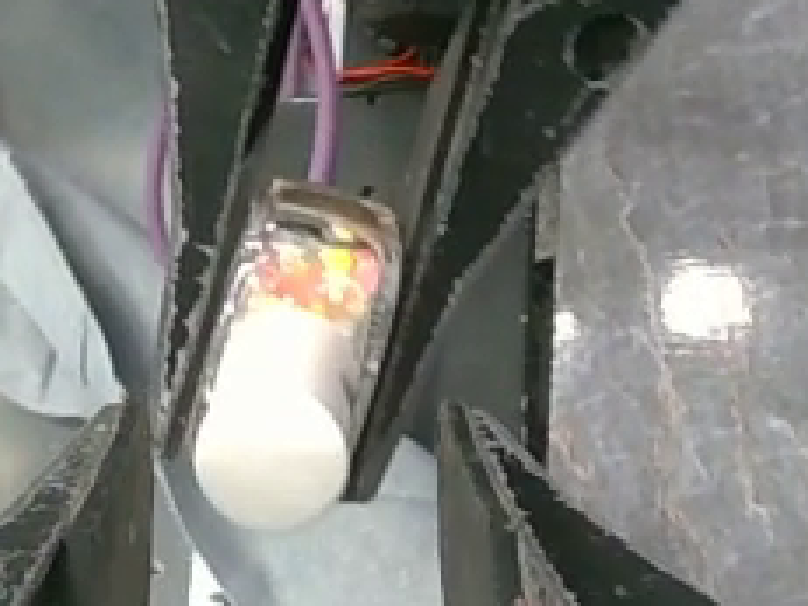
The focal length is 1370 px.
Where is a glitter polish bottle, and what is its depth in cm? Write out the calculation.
Location: (320, 271)
Opposite edges: (249, 527), (339, 189)
Size in pixels = sqrt((339 - 249)**2 + (527 - 189)**2) = 350 px
Actual size ~ 4.5 cm
Depth = focal length * actual size / size in pixels = 1370 * 4.5 / 350 = 17.6 cm
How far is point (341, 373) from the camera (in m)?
0.162
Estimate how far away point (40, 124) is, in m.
0.598
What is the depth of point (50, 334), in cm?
54.3
